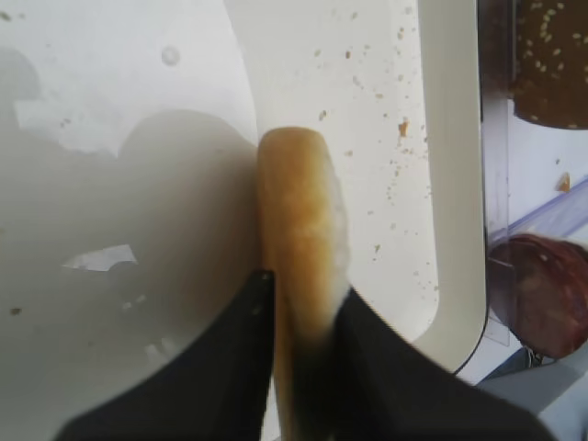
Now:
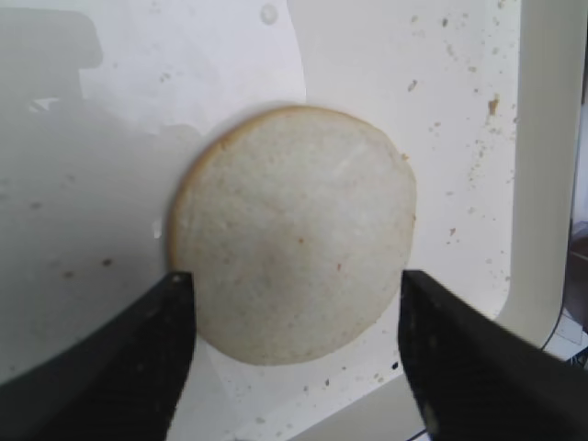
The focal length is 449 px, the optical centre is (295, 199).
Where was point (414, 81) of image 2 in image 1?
[324, 111]
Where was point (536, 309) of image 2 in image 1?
[464, 315]
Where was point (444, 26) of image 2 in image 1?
[347, 58]
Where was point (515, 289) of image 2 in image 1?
[444, 298]
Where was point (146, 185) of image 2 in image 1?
[53, 230]
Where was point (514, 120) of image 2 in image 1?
[425, 140]
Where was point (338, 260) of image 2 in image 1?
hidden
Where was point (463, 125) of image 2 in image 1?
[376, 148]
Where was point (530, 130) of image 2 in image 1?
[440, 149]
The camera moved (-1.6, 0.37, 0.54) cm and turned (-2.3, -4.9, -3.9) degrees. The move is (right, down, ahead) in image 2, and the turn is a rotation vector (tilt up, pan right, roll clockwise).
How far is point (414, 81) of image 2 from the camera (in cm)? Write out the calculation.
Match in image 1: (324, 111)
Lens distortion: small
With the camera's turn undone = (324, 111) rotated by (2.3, 4.9, 3.9) degrees = (370, 95)
Shift in x = 370 - 414 = -44 px
Pixels from centre = 370 - 295 = 75 px
Depth = (focal length · move right - pixels from centre · move ahead) / shift = (449 · (-1.6) - 75 · 0.54) / (-44) = (-718.4 - 40.5) / (-44) = -758.9 / (-44) = 17.2 cm
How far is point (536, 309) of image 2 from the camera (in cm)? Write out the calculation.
Match in image 1: (464, 315)
Lens distortion: small
With the camera's turn undone = (464, 315) rotated by (2.3, 4.9, 3.9) degrees = (499, 313)
Shift in x = 499 - 536 = -37 px
Pixels from centre = 499 - 295 = 204 px
Depth = (focal length · move right - pixels from centre · move ahead) / shift = (449 · (-1.6) - 204 · 0.54) / (-37) = (-718.4 - 110.16) / (-37) = -828.56 / (-37) = 22.4 cm
